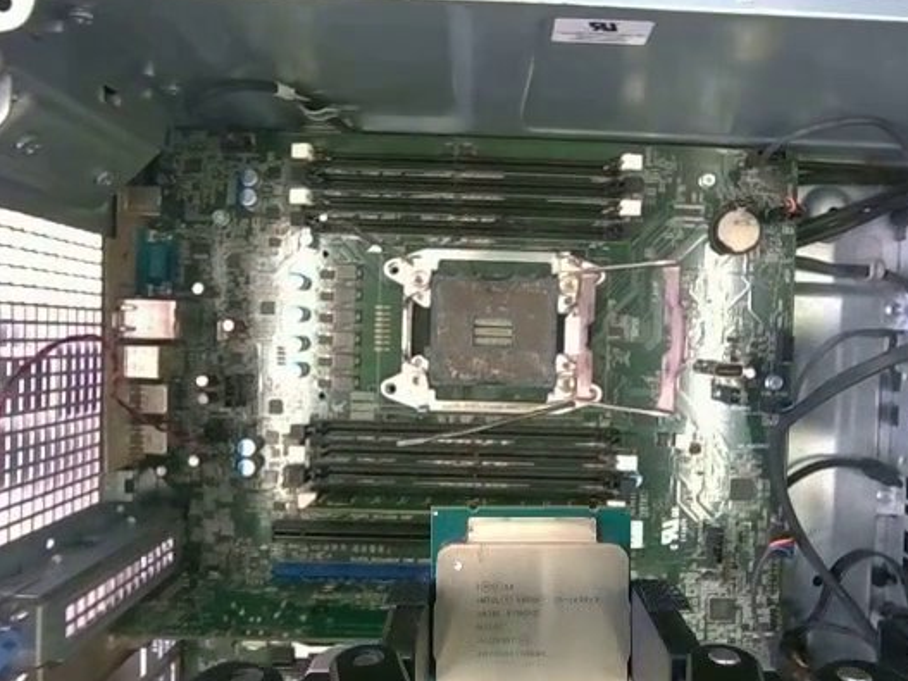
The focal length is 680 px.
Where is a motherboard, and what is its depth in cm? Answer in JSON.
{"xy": [426, 323], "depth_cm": 32.1}
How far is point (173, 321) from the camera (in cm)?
29.1
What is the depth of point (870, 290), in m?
0.342
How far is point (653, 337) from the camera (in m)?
0.326
